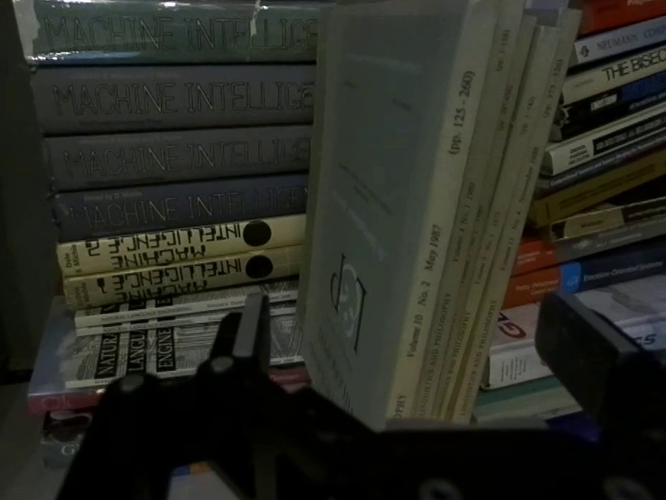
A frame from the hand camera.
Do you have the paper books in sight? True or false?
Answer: true
